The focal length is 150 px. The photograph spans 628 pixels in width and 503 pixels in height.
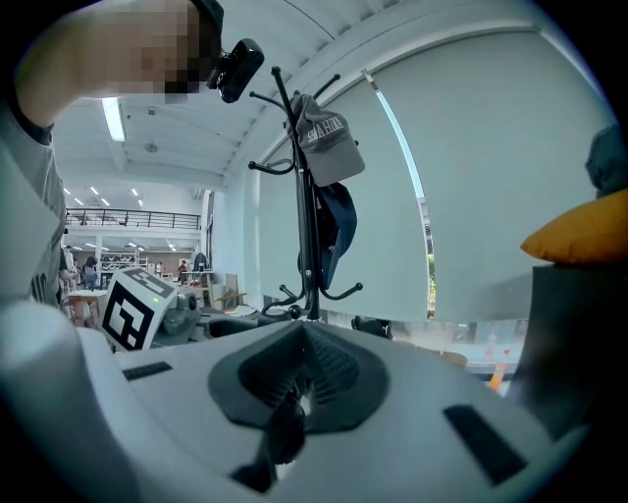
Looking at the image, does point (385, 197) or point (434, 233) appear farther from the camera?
point (385, 197)

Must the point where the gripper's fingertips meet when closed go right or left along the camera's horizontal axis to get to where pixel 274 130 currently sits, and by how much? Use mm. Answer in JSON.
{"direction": "left", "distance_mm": 361}

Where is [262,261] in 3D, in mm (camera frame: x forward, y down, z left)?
(1766, 119, 542)

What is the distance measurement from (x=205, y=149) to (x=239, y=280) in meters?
2.02

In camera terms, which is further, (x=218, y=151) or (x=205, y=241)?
(x=205, y=241)

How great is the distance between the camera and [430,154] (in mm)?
554

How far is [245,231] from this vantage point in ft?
5.71

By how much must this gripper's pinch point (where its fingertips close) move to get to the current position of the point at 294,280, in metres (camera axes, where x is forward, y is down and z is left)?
(1.215, 0.204, 0.102)

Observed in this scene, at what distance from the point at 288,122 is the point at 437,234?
753 millimetres

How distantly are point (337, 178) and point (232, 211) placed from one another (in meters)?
2.20

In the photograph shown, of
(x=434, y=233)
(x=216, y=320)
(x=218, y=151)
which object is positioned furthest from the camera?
(x=218, y=151)

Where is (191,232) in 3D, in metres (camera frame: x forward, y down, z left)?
(2.839, -0.444, 2.586)

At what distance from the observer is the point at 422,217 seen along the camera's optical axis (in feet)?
2.02

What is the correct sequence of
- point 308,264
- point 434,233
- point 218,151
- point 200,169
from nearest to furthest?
point 308,264
point 434,233
point 218,151
point 200,169

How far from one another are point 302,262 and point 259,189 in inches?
74.41

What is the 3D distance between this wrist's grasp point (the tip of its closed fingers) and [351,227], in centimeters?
25.0

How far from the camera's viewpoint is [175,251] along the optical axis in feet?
8.70

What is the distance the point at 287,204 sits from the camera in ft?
4.65

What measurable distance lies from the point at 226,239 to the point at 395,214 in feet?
7.69

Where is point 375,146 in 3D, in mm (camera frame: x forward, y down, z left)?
(771, -662, -431)

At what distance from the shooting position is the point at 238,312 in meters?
1.26

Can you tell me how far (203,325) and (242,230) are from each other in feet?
5.74

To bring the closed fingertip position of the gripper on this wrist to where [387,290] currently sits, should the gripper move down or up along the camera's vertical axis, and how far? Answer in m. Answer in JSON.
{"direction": "down", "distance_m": 0.158}

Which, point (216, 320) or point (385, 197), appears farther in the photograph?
point (385, 197)

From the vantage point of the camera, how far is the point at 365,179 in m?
0.83

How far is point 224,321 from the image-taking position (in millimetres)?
168

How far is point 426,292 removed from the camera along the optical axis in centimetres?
60.0
